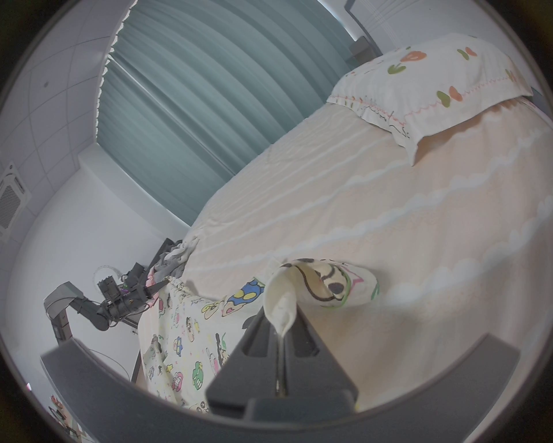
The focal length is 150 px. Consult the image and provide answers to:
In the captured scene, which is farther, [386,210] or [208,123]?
[208,123]

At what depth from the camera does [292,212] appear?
26.1 centimetres

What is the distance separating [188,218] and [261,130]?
2.010 metres

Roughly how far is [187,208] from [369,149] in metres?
2.562

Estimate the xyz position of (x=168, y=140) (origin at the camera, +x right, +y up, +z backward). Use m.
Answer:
(-1.248, 0.936, -1.363)

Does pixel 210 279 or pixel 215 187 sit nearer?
pixel 210 279

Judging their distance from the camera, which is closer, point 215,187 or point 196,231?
point 196,231

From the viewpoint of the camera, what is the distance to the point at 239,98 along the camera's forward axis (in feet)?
3.353

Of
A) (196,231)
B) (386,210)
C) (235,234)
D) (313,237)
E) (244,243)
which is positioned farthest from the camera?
(196,231)

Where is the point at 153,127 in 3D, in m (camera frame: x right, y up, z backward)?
(-1.426, 1.092, -1.240)

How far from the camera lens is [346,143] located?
275mm

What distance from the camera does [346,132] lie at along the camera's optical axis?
30.0 cm

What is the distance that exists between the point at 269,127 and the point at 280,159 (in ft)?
2.807

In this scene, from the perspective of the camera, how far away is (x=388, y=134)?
0.631 feet

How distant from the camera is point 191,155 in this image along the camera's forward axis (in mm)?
1478

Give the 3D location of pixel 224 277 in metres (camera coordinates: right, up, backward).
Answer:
(-0.105, -0.112, -0.284)

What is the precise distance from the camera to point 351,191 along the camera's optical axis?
0.186 m

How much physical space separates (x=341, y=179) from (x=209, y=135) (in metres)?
1.548

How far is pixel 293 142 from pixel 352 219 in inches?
22.12

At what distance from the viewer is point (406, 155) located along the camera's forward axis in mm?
145

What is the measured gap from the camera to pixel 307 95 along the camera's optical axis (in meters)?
0.948

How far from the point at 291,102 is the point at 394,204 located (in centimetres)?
128.2

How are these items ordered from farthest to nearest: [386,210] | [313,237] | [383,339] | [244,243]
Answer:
1. [244,243]
2. [313,237]
3. [386,210]
4. [383,339]
